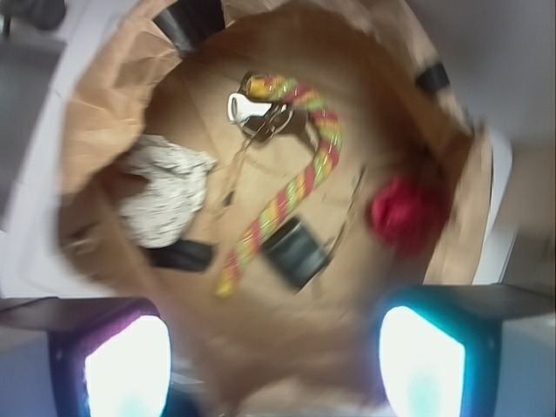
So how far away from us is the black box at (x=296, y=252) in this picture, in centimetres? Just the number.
22.9
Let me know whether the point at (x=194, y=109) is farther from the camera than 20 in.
no
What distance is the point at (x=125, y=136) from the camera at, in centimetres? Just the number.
13.0
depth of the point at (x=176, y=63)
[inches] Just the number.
5.5
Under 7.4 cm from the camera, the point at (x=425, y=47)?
no
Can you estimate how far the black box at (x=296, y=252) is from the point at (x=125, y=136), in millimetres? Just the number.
148
